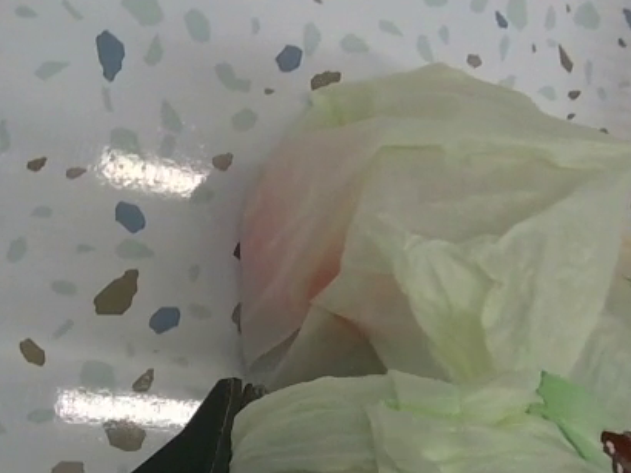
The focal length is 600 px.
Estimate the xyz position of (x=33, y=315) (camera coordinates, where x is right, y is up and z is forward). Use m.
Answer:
(-0.126, -0.035, 0.256)

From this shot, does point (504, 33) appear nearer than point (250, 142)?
No

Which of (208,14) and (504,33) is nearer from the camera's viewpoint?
(208,14)

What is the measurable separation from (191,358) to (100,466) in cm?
6.6

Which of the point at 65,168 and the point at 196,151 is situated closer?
the point at 65,168

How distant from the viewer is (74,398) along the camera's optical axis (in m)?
0.263

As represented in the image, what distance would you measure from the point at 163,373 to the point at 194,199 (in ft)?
0.280

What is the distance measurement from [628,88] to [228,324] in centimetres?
31.2

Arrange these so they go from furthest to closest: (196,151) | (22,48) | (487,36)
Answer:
(487,36), (196,151), (22,48)

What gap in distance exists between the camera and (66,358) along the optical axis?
0.262 metres

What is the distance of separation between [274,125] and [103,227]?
99mm

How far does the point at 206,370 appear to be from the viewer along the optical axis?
29.1cm

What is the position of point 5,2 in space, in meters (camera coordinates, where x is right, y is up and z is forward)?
(-0.132, 0.100, 0.255)

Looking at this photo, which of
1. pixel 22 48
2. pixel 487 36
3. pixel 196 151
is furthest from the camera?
pixel 487 36

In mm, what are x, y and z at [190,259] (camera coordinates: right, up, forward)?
(-61, -11, 288)

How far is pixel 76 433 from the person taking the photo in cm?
26.3

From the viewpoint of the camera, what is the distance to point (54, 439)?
0.259 meters

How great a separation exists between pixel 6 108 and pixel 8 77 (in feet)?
0.043

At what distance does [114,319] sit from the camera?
272 mm

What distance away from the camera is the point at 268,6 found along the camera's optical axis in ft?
1.009

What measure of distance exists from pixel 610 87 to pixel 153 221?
0.310 meters

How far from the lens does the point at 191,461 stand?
0.089 metres

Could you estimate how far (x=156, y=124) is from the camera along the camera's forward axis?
0.925 feet
